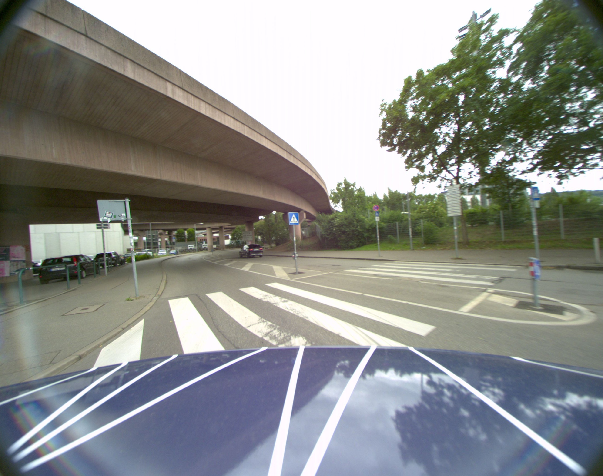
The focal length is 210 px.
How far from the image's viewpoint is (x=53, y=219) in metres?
19.1

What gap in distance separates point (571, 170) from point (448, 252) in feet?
24.7

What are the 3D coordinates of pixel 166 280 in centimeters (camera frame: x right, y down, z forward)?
(-685, 204, 1063)

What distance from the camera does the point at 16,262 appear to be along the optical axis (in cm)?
1421

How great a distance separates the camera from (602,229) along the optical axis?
12583 mm

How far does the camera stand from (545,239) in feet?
43.8

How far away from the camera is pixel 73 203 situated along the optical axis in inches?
656

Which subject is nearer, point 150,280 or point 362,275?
point 362,275

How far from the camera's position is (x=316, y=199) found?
39009 mm

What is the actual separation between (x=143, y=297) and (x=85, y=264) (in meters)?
6.84

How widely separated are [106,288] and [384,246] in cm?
2062

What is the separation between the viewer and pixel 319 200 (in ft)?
133

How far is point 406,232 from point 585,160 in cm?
1154

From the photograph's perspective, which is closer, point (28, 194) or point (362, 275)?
point (362, 275)

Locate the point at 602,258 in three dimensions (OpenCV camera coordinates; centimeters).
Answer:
(1286, 78, 908)

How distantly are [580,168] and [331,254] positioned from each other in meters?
18.3

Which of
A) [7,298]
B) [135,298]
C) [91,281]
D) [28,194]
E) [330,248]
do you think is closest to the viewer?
[135,298]

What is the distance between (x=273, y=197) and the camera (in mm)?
23068

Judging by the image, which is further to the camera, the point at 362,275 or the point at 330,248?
the point at 330,248

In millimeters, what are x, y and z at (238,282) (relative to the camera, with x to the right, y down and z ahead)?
(-2829, 1852, 9277)

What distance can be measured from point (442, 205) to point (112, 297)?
25.0m

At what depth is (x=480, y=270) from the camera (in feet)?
31.0

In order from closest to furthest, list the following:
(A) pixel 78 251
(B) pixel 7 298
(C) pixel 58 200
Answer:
(B) pixel 7 298 → (C) pixel 58 200 → (A) pixel 78 251
